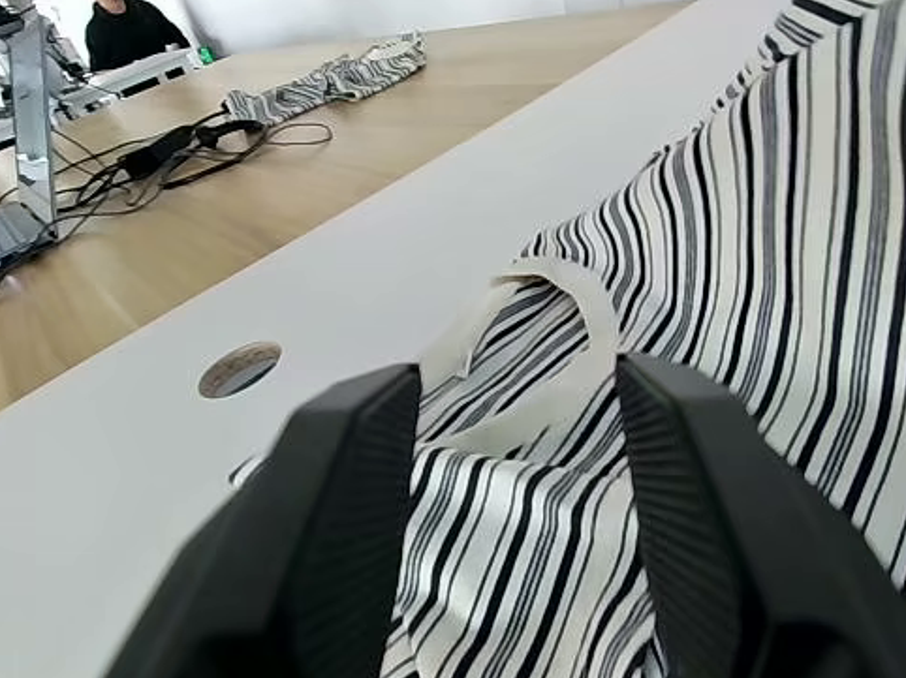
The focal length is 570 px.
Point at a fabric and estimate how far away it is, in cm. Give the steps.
Position in the image: (346, 79)
Opposite edges: (231, 117), (424, 53)
Size in the image = sqrt((424 - 231)**2 + (117 - 53)**2) = 203 px
Real size ~ 31.1 cm
Distance = focal length * real size / size in the image = 570 * 31.1 / 203 = 87.3 cm
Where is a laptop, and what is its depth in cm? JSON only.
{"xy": [12, 231], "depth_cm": 68.3}
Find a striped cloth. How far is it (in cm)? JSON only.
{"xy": [839, 248], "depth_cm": 20.6}
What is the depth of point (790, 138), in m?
0.211
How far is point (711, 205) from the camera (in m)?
0.241
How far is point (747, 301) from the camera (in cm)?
23.2
